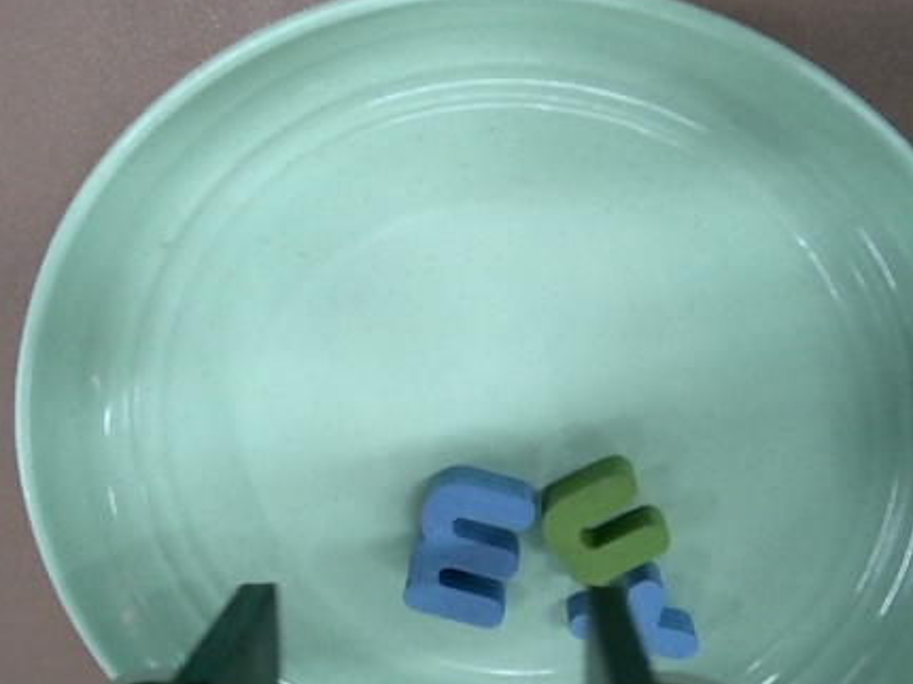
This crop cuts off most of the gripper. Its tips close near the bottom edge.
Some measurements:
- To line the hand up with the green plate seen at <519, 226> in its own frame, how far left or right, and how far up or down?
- 2 centimeters to the right; 9 centimeters up
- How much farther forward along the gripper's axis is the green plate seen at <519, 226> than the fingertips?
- 1 centimeter
